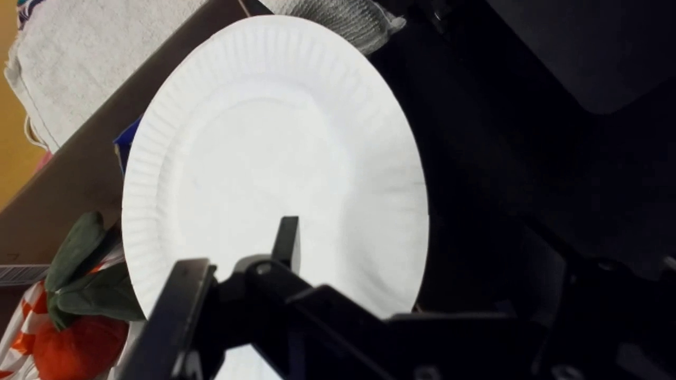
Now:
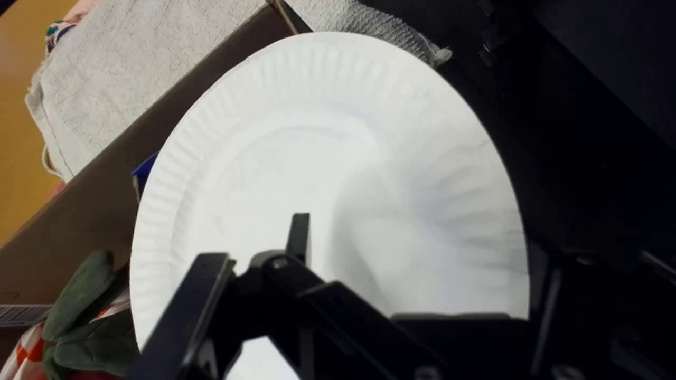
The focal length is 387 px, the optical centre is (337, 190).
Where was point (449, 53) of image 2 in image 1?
[403, 21]
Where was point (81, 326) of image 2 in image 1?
[79, 278]
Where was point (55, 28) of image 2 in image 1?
[25, 0]
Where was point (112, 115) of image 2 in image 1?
[91, 87]
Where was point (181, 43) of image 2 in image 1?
[152, 16]
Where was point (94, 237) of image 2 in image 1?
[83, 201]
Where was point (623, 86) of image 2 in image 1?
[551, 51]
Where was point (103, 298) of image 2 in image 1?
[97, 253]
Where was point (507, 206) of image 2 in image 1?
[411, 156]
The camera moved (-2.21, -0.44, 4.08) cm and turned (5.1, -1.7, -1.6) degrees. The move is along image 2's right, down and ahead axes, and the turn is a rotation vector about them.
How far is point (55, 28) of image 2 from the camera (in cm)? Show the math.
In image 1: (25, 0)
Lens distortion: small
With the camera's turn undone = (25, 0) rotated by (-5.1, 1.7, 1.6) degrees = (60, 37)
Parallax in y = 37 − 28 = 9 px, too small to triangulate
Depth ≈ 64.7 cm
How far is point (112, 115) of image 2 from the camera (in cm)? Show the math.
In image 1: (91, 87)
Lens distortion: small
With the camera's turn undone = (91, 87) rotated by (-5.1, 1.7, 1.6) degrees = (114, 118)
Parallax in y = 118 − 115 = 3 px, too small to triangulate
Depth ≈ 43.3 cm
